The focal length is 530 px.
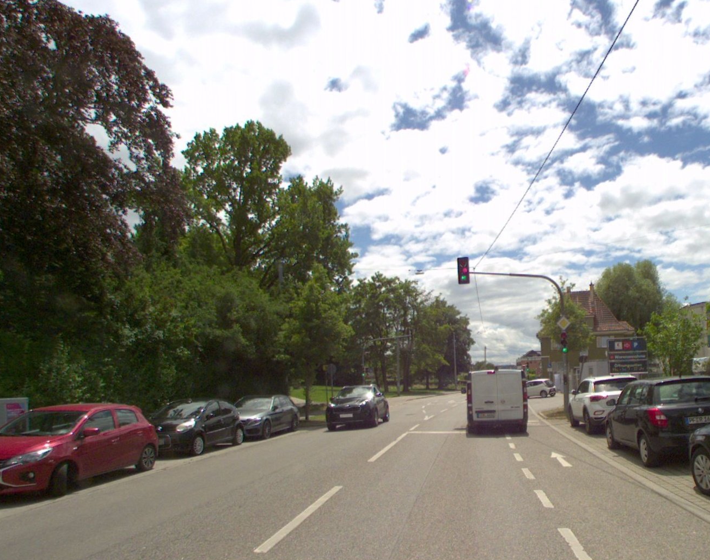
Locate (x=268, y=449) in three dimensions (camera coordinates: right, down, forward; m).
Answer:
(-2.25, 4.48, 14.25)

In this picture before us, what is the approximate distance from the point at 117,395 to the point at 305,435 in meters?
5.87

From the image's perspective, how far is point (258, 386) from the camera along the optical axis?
28.1m

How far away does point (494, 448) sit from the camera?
11.4 metres

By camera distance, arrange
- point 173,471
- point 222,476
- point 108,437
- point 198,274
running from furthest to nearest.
point 198,274
point 173,471
point 108,437
point 222,476

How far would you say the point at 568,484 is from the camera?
6.91m

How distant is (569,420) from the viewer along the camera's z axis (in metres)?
17.6

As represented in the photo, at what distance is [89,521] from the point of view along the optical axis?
700 centimetres

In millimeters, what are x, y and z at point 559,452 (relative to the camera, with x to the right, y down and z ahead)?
(4273, 3518, 10096)

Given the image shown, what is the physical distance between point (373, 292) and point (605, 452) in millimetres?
62576

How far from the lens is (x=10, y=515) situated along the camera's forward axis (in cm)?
829

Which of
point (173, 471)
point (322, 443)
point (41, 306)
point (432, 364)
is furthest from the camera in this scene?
point (432, 364)

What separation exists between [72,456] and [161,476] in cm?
172

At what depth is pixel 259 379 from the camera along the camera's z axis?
2832 cm

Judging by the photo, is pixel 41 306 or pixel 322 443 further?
pixel 41 306

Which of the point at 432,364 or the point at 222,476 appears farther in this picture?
the point at 432,364

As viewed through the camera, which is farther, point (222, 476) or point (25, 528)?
point (222, 476)

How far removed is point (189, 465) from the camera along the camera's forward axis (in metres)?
12.4

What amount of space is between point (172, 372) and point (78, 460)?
11.5 metres

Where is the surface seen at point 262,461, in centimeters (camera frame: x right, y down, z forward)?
(-194, 389, 1152)

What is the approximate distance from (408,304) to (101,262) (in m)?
56.6

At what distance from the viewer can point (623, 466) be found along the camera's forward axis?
7.92 meters

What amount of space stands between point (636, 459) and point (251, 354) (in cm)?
1771
